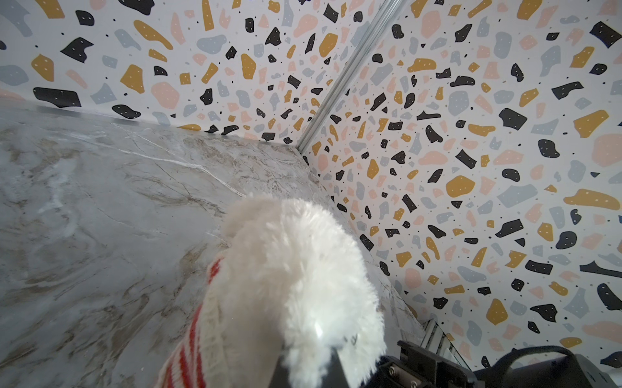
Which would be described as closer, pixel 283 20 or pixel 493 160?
pixel 283 20

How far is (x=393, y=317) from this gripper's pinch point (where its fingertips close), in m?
0.570

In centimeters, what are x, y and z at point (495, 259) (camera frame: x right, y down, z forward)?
(50.0, 13.5, 57.6)

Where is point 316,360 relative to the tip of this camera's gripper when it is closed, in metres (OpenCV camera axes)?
(0.004, -0.006, -0.027)

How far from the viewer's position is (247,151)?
0.652 m

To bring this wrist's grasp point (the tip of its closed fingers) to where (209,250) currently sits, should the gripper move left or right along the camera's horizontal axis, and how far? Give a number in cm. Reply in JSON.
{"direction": "left", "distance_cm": 17.5}

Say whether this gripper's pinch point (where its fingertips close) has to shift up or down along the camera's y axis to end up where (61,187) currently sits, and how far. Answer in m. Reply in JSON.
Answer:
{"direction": "up", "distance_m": 0.076}

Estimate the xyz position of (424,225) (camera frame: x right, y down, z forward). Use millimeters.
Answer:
(361, 60, 671)

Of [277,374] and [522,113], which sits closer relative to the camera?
[277,374]

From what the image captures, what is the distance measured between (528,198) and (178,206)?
2.608 ft

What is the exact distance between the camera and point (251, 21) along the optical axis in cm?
49.4

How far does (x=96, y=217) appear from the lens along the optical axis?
32.6 cm

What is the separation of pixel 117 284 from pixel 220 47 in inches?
19.01

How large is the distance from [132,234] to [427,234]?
28.36 inches

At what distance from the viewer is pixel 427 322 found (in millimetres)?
670

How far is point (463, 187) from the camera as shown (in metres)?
0.610

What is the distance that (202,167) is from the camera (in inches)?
20.10

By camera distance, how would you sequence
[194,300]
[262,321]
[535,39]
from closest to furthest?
1. [262,321]
2. [194,300]
3. [535,39]

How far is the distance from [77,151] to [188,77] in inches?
10.21

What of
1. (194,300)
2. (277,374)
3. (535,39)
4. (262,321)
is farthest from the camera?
(535,39)

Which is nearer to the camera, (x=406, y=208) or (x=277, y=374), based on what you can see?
(x=277, y=374)

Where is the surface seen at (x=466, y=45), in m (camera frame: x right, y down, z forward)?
(0.428, -0.399, 0.584)

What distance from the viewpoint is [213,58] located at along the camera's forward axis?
1.661 ft

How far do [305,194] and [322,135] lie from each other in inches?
11.31

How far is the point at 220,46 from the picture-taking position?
0.495 metres

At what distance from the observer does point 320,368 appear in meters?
0.065

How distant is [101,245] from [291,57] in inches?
23.12
